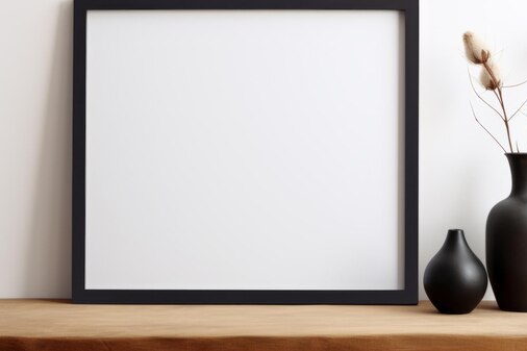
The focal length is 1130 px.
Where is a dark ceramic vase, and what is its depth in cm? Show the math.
Pixel: (524, 241)
Edge pixels: (524, 153), (526, 309)
Span in pixels = √((526 - 524)² + (309 - 153)²) = 156 px
Real span ≈ 20.1 cm
Distance = focal length × real span / span in pixels = 1130 × 20.1 / 156 = 145.6 cm
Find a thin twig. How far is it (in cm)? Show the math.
Pixel: (501, 103)
Edge pixels: (485, 64), (512, 152)
Span in pixels = √((512 - 485)² + (152 - 64)²) = 92 px
Real span ≈ 12.6 cm
Distance = focal length × real span / span in pixels = 1130 × 12.6 / 92 = 154.8 cm
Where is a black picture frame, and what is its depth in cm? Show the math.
Pixel: (244, 2)
Edge pixels: (72, 180), (416, 115)
Span in pixels = √((416 - 72)² + (180 - 115)²) = 350 px
Real span ≈ 47.1 cm
Distance = focal length × real span / span in pixels = 1130 × 47.1 / 350 = 152.1 cm
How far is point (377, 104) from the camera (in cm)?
153.5
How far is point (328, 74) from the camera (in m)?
1.54
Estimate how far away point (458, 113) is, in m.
1.55
